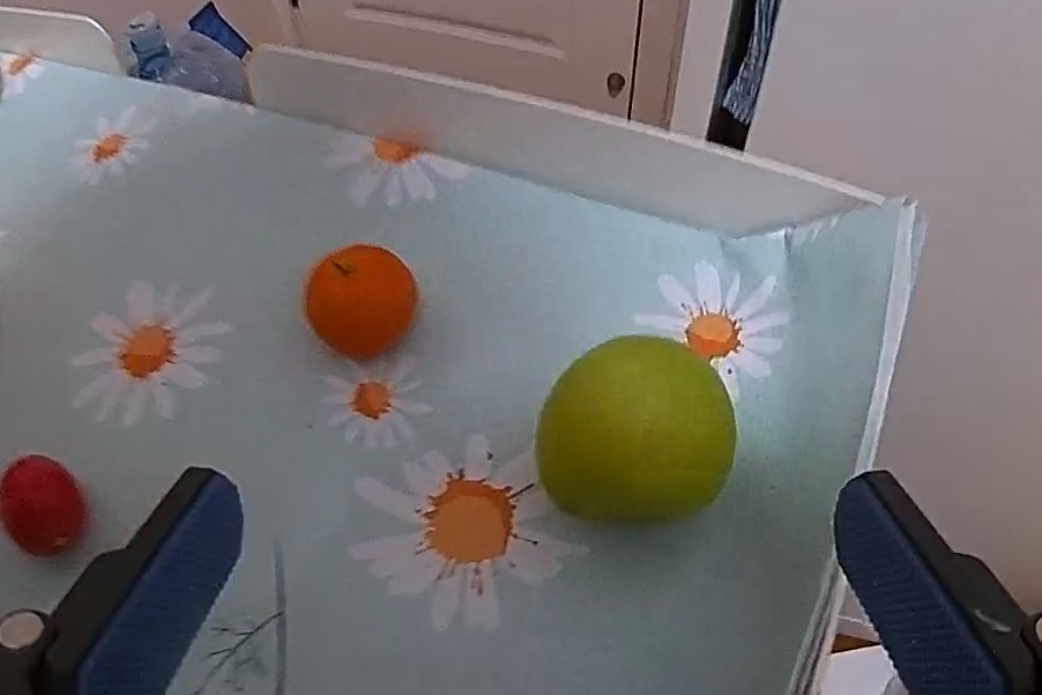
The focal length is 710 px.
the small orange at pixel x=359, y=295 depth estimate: 21.0 centimeters.
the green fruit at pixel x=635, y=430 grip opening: 5.0 centimeters.
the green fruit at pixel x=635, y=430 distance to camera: 16.2 centimeters.
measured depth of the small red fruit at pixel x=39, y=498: 16.6 centimeters.
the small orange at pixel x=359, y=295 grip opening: 3.5 centimeters.
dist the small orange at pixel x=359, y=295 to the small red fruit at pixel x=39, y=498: 12.0 centimeters.
